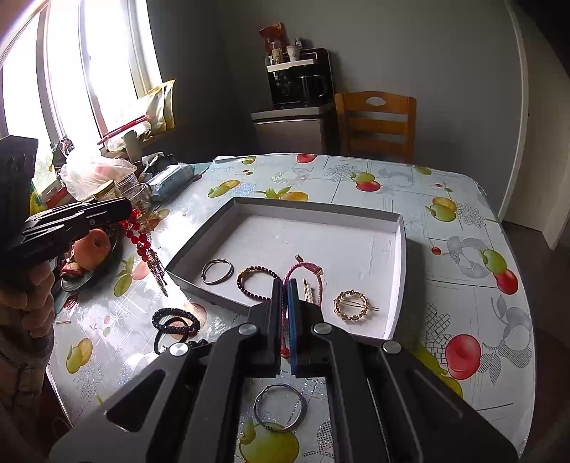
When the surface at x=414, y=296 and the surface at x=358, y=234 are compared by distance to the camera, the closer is the surface at x=414, y=296.
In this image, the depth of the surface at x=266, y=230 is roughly 367 mm.
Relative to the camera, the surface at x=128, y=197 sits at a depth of 478 mm.
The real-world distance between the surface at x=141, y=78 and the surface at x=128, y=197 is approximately 958 mm.
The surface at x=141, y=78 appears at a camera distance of 825 mm.
